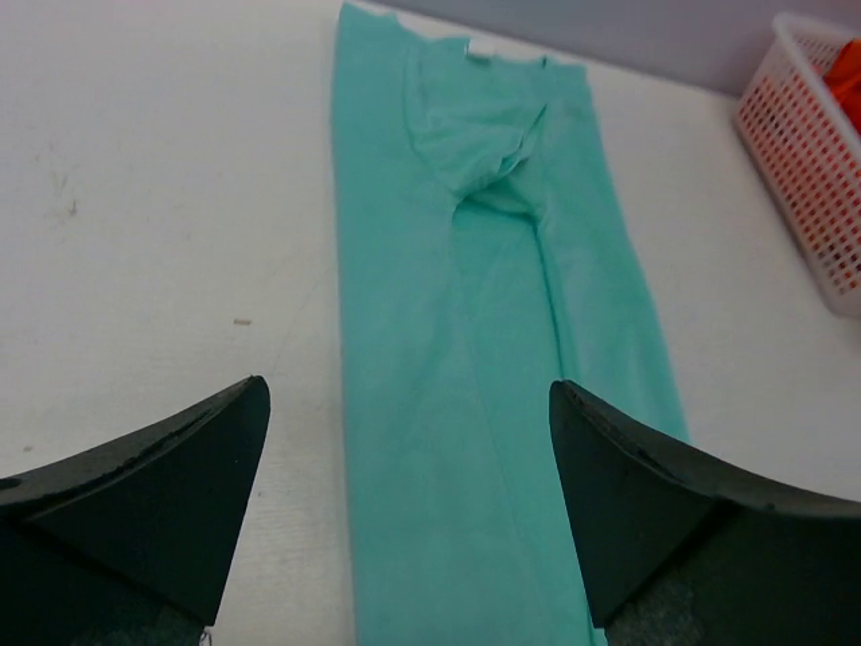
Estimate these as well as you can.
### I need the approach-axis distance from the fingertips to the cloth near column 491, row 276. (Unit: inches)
~7.9 in

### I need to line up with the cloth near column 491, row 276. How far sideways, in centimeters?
5.0 cm right

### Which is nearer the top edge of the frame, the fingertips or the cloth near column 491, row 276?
the cloth near column 491, row 276

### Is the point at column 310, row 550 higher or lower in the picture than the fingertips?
lower

